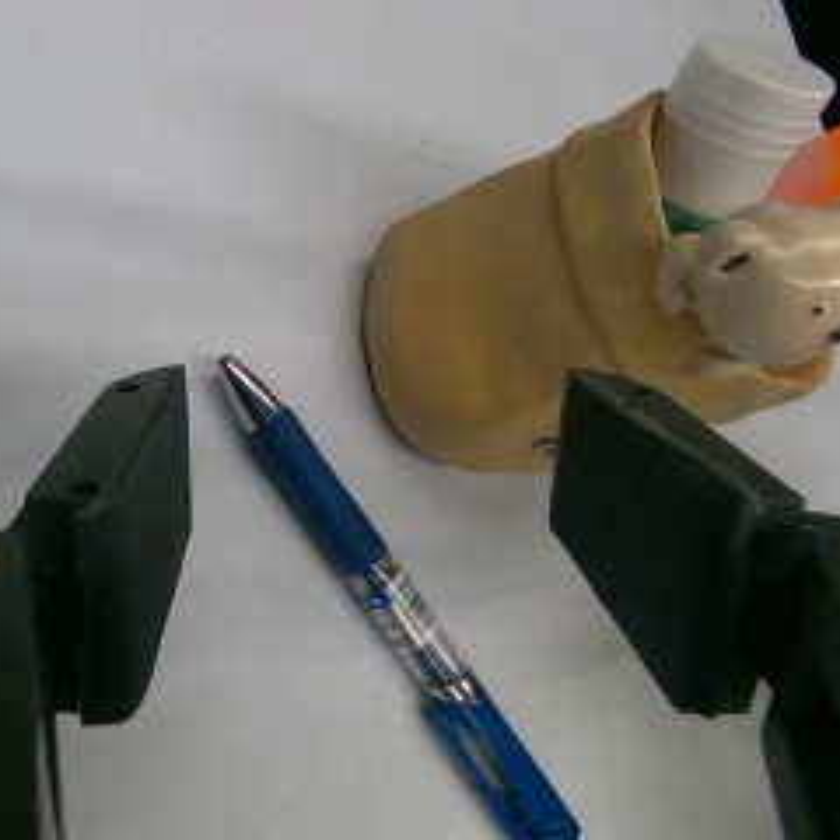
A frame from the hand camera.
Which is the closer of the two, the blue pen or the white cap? The white cap
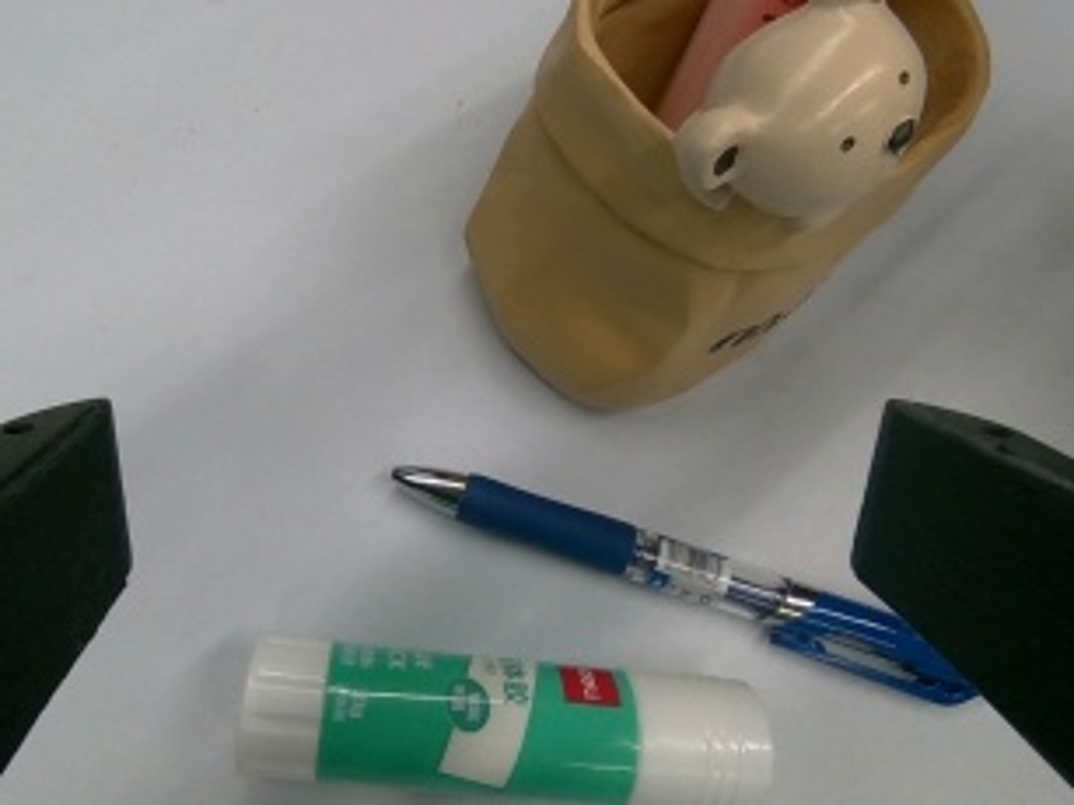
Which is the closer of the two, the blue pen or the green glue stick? The green glue stick
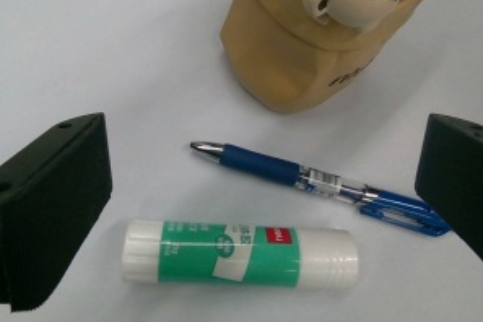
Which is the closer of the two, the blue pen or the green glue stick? The green glue stick
